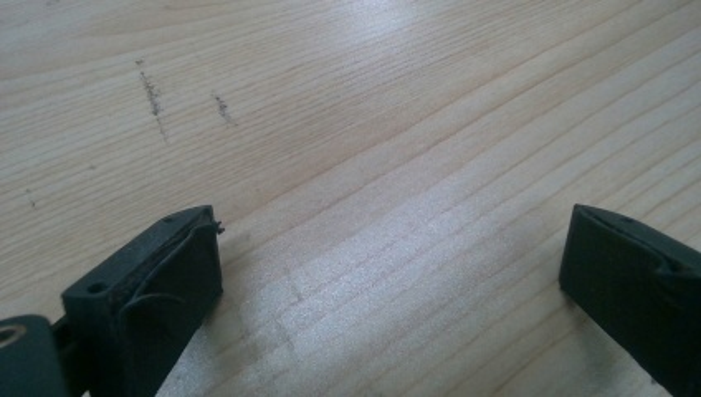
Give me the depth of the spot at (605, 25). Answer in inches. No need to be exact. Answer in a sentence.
It's roughly 6 in from the lens.
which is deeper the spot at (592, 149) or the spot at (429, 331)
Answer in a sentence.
The farther one is the spot at (592, 149).
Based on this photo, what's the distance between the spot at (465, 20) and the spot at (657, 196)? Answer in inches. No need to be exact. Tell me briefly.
Roughly 4 in.
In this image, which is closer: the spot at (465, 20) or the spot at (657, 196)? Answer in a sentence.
The spot at (657, 196) is in front.
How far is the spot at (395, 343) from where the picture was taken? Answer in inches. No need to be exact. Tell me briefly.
Around 4 in.
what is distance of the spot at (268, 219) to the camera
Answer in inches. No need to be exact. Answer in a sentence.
The depth is 4 in.
